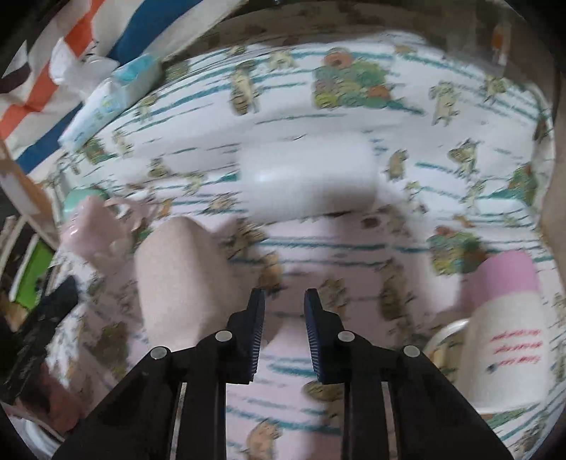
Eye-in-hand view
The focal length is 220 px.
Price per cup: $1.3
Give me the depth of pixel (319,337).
8.1 centimetres.
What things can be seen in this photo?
There are several cups or cup-like objects, a patterned fabric covering, some striped cloth and a black gripper.
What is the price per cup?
The price per cup is $1.3.
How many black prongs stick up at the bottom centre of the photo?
Two prongs.
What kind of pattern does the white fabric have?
It has teal wavy lines with small brown and green figures scattered over it.
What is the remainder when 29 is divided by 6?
The remainder is 5.
